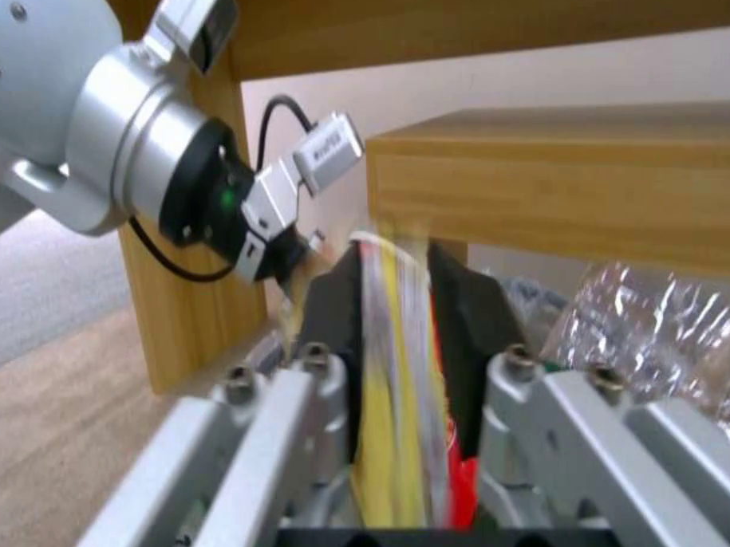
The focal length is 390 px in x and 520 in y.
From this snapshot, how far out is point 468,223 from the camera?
0.48m

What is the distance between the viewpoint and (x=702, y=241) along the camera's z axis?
1.154ft

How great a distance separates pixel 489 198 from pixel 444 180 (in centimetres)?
5.6

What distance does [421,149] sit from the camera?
0.48m

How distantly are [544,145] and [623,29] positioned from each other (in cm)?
29.1

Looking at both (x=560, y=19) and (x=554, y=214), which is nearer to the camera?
(x=554, y=214)

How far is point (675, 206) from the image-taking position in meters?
0.36

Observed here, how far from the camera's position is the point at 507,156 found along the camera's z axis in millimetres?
434

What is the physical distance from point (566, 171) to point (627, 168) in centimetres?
5.3

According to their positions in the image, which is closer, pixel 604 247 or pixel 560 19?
pixel 604 247

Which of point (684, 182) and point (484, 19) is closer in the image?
point (684, 182)

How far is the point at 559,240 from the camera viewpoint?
1.382 feet

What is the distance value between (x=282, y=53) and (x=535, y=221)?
636mm

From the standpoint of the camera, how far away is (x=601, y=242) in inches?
15.70

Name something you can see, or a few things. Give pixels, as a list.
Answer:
- yellow strip (393, 403)

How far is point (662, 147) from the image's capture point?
354 mm

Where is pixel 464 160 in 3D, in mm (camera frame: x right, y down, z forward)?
(119, -100, 460)

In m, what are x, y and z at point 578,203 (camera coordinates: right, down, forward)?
(0.224, -0.055, 0.404)
